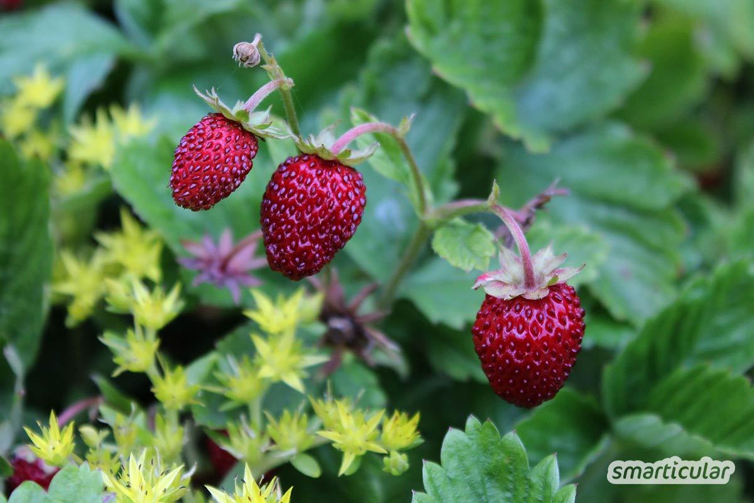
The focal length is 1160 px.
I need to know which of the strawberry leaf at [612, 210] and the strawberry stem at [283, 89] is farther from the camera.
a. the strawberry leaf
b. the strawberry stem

a.

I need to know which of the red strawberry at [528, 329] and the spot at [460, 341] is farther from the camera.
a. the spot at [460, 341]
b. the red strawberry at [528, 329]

a.

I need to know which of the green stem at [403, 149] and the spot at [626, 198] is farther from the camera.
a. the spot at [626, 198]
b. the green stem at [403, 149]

a.

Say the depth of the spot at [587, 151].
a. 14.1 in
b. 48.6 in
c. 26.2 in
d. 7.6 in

d.

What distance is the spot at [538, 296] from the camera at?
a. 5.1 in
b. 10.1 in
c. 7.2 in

a.

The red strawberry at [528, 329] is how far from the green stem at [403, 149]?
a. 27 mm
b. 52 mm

a.

